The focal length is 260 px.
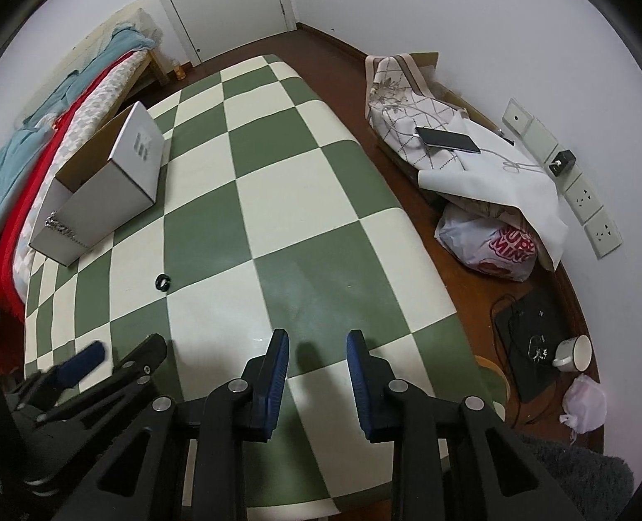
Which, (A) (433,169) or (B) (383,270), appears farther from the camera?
(A) (433,169)

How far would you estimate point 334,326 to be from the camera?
0.14 metres

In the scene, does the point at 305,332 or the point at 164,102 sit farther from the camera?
the point at 164,102

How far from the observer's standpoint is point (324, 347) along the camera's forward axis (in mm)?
140

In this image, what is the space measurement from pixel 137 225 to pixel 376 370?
24.6 centimetres

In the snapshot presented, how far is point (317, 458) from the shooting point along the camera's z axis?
11.4cm

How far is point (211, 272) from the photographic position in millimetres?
170

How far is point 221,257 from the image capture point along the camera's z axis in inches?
6.82

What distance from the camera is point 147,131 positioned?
8.31 inches

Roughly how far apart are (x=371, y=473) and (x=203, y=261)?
0.18 meters

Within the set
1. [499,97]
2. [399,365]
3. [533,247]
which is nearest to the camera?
[399,365]

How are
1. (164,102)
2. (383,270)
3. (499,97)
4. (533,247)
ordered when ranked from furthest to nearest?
(499,97), (533,247), (164,102), (383,270)

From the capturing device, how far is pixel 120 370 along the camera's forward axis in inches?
3.57

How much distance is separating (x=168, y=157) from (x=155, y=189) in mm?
54

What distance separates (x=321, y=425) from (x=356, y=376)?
0.198 ft

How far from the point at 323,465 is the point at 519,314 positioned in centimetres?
64.3

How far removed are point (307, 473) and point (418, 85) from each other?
84.8 cm

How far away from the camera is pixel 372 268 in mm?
156

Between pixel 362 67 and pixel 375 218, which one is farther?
pixel 362 67

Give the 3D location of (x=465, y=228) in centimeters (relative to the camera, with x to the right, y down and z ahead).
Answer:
(33.3, -7.7, 52.2)

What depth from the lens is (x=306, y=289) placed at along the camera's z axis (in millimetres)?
156

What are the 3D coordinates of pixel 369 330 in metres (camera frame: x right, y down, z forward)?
(0.028, 0.040, 0.141)

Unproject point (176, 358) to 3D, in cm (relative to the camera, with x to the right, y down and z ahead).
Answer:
(-10.0, 6.7, 14.8)
